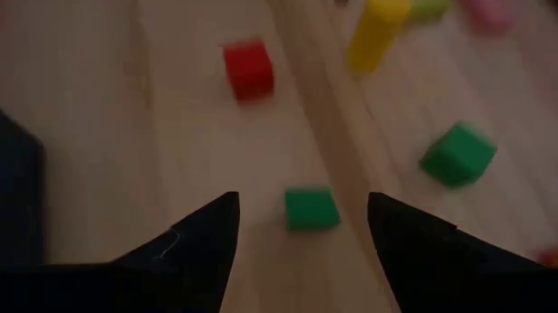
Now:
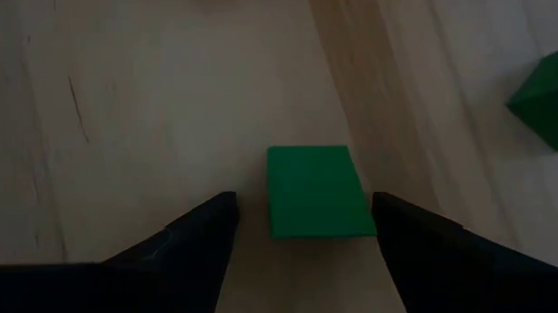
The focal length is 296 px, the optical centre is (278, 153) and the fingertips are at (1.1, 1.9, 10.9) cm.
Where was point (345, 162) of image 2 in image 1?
[327, 197]
